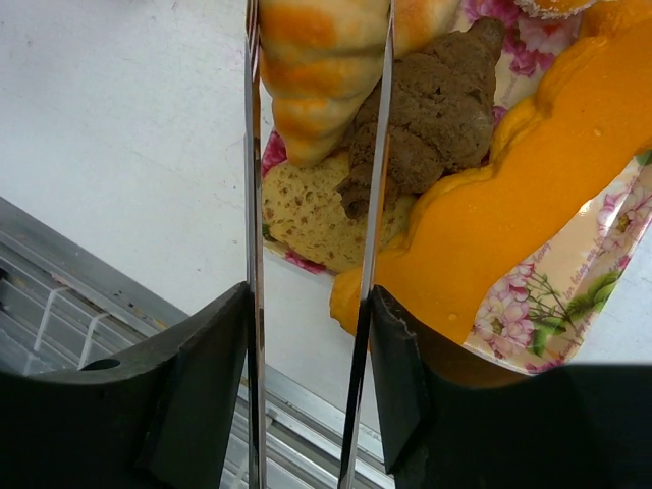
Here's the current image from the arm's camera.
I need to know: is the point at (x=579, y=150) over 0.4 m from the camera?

No

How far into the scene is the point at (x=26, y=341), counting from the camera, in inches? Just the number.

14.2

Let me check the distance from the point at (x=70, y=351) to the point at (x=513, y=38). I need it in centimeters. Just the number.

41.0

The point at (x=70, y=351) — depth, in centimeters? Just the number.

34.8

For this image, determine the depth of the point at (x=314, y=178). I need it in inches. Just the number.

9.4

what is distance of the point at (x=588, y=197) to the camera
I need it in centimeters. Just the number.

19.4

